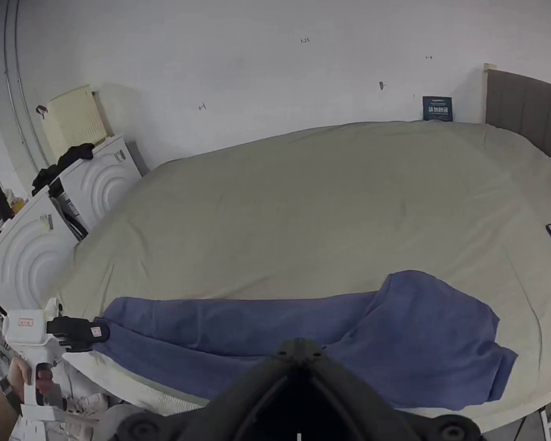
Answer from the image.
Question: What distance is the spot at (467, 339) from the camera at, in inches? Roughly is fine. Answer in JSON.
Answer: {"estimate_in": 6}

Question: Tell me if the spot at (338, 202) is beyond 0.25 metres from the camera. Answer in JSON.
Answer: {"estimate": true}

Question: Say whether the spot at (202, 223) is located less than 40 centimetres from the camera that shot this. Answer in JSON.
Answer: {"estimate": false}

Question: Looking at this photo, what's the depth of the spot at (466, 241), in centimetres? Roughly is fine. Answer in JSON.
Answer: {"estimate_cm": 29}

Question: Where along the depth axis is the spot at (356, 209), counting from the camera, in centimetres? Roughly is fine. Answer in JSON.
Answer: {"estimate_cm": 44}

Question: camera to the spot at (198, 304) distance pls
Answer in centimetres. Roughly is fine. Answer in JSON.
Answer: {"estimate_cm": 33}

